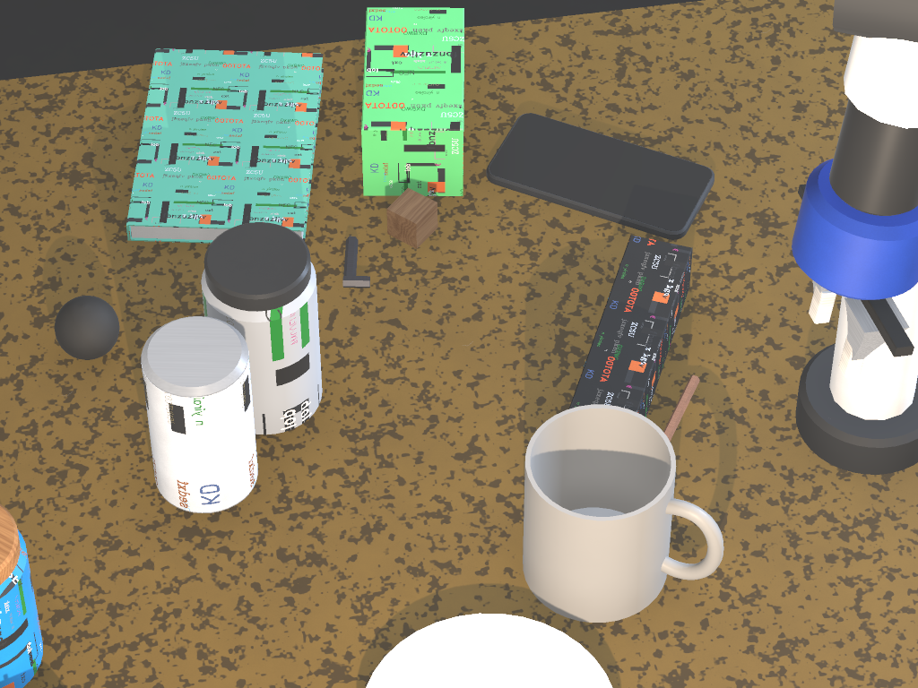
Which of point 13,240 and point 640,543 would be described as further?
point 13,240

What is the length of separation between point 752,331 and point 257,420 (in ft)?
1.119

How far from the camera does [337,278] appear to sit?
6.803ft

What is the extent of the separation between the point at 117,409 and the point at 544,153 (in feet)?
1.200

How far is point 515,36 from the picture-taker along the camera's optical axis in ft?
7.334

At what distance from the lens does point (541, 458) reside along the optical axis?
1.871 meters

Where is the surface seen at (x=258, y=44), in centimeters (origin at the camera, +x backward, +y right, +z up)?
(-357.3, -23.5, 35.2)

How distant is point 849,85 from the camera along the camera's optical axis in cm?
140.9

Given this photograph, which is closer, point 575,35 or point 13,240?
point 13,240

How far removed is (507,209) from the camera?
6.946 feet

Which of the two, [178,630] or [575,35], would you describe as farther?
[575,35]

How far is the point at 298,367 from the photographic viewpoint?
1.937m

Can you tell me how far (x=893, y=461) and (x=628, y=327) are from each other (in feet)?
0.632

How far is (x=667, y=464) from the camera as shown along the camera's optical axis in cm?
185.0

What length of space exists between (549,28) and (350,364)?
35.8 centimetres

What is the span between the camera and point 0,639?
179.3 cm

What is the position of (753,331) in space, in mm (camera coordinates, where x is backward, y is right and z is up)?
(-2040, 198, 8)
